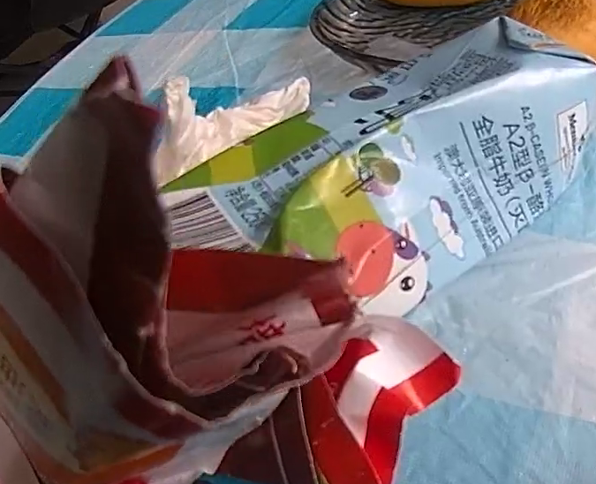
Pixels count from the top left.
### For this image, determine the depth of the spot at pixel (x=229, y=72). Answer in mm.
The spot at pixel (x=229, y=72) sits about 245mm away.

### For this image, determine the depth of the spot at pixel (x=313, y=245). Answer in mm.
Looks like 108mm.

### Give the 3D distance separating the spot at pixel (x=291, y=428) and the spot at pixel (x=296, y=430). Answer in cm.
Roughly 0.1cm in a straight line.

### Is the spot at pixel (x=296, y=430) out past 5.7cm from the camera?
Yes.

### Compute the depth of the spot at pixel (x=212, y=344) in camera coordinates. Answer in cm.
It's 8.4cm away.

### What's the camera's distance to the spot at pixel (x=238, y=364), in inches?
Around 3.2in.

